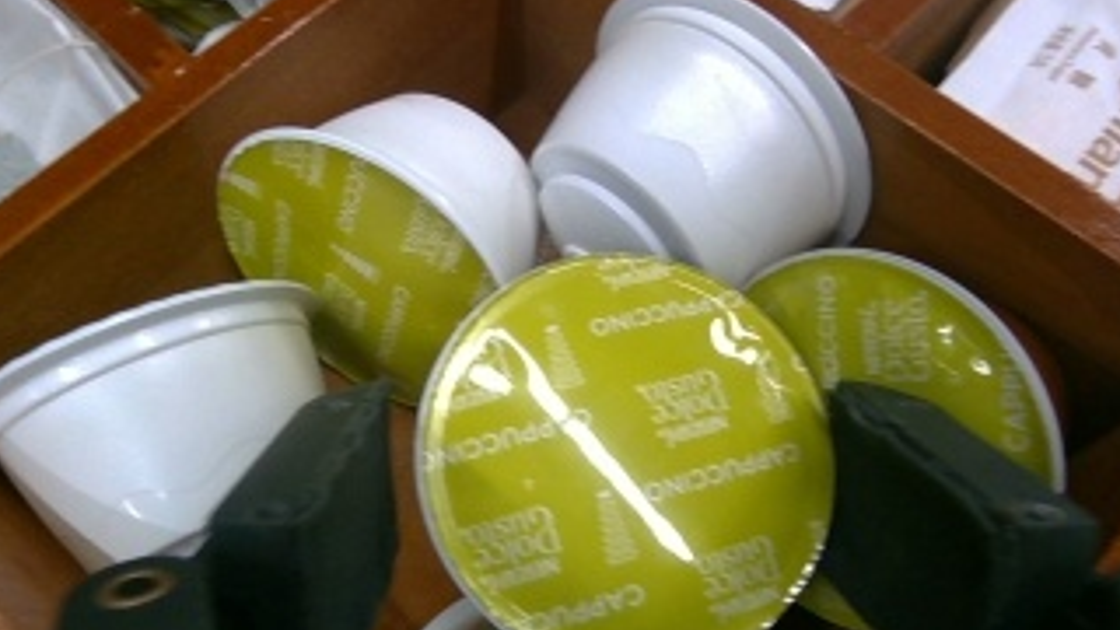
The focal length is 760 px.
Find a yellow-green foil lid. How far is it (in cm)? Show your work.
Location: (624, 463)
Edge pixels: (418, 465), (831, 465)
Span in pixels = 831 − 418 = 413 px
Physical span ≈ 4.6 cm
Distance from the camera = focal length × physical span / span in pixels = 760 × 4.6 / 413 = 8.5 cm
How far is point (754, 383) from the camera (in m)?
0.092
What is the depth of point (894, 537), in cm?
7.2
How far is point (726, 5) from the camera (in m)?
0.102
